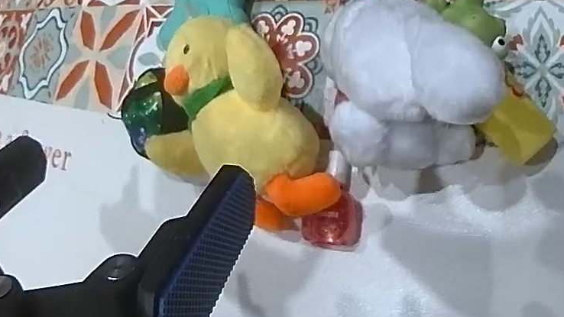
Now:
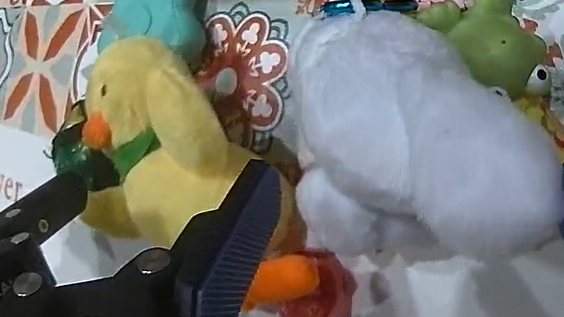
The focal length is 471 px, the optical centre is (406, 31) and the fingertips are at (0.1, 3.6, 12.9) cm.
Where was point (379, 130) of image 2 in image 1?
[392, 58]
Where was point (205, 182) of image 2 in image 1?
[260, 115]
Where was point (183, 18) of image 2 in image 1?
[236, 13]
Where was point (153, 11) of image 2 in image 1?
[211, 7]
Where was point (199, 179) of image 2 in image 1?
[256, 113]
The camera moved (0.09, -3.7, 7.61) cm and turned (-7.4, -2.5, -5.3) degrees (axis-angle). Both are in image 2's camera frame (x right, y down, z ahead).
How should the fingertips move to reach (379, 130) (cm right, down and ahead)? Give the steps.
Same point in image 1: (392, 58)
Lens distortion: small
Corrected for the turn = (392, 58) rotated by (7.4, 2.5, 5.3) degrees = (413, -3)
Shift in y = -3 - 130 = -133 px
Pixels from centre = -3 - 31 = -34 px
Depth = (focal length * move down - pixels from centre * move ahead) / shift = (471 * (-3.7) - (-34) * 7.61) / (-133) = (-1742.7 - (-258.74)) / (-133) = -1483.96 / (-133) = 11.2 cm
Right of the camera = (x - centre x) * depth / focal length = (379 - 406) * 11.2 / 471 = -0.6 cm
Down from the camera = (y - centre y) * depth / focal length = (130 - 31) * 11.2 / 471 = 2.4 cm
Offset = (right, down, depth) - fingertips = (-0.6, 2.4, 11.2) - (0.1, 3.6, 12.9) = (-0.7, -1.2, -1.7) cm
Between the fingers? maybe
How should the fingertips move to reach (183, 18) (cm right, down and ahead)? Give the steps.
Same point in image 1: (236, 13)
Lens distortion: too large to triangulate
Depth: about 20.7 cm
Right of the camera: about -10.7 cm
Down from the camera: about -0.6 cm
Offset = (right, down, depth) - fingertips = (-10.7, -0.6, 20.7) - (0.1, 3.6, 12.9) = (-10.8, -4.2, 7.8) cm
Between the fingers? no
